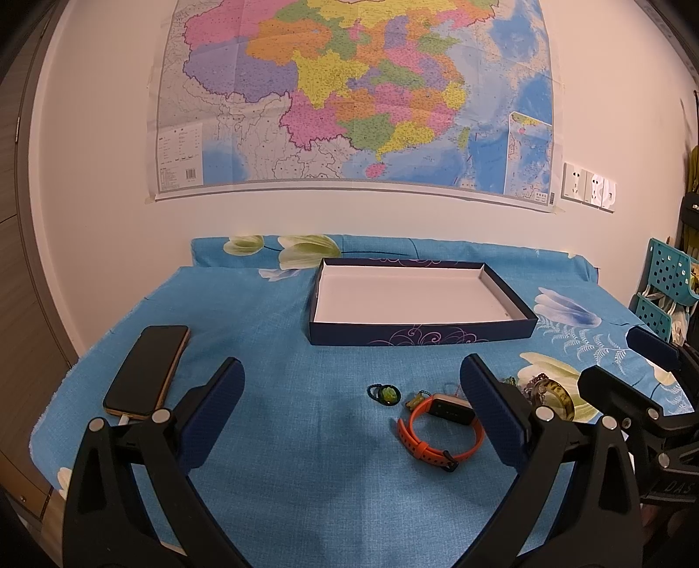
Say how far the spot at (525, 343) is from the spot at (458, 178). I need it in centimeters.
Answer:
33.8 cm.
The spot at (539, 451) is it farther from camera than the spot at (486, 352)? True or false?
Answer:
False.
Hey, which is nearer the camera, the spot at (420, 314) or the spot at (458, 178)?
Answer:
The spot at (420, 314).
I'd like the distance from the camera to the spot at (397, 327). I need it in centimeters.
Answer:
28.7 cm.
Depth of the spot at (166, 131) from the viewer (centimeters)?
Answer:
41.9 cm.
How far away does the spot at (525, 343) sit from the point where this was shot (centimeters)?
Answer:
29.6 cm.
